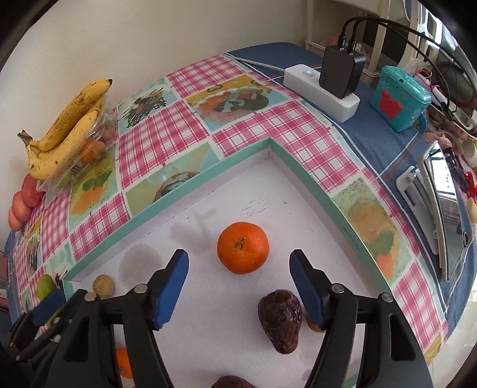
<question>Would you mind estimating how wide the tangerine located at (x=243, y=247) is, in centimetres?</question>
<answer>3.8 centimetres.</answer>
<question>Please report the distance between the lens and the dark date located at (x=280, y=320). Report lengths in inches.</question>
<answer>4.0 inches.</answer>
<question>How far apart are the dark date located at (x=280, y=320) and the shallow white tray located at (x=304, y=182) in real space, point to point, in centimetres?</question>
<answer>11.2 centimetres.</answer>
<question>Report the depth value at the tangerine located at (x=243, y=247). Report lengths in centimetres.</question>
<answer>12.1 centimetres.</answer>
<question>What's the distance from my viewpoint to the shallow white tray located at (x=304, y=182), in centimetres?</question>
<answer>15.0 centimetres.</answer>
